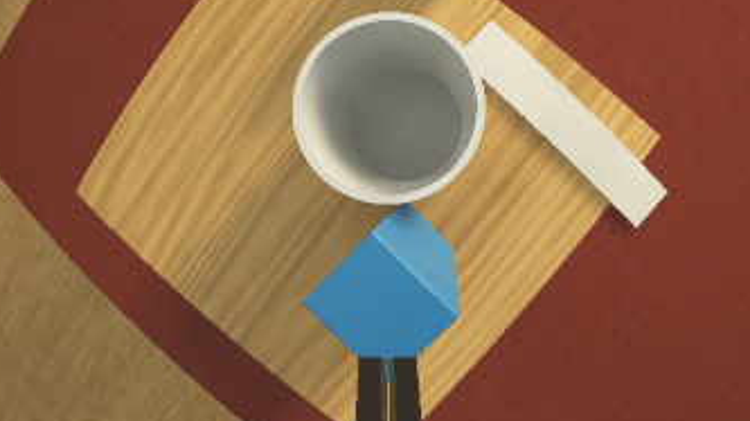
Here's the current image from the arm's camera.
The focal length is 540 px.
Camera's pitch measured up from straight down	9 deg
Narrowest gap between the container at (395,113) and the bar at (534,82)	15mm
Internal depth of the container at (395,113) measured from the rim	101mm
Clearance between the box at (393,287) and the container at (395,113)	5mm
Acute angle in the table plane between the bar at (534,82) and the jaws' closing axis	43 deg
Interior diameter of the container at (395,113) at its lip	77mm
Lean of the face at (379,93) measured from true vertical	89 deg
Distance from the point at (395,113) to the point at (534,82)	89mm
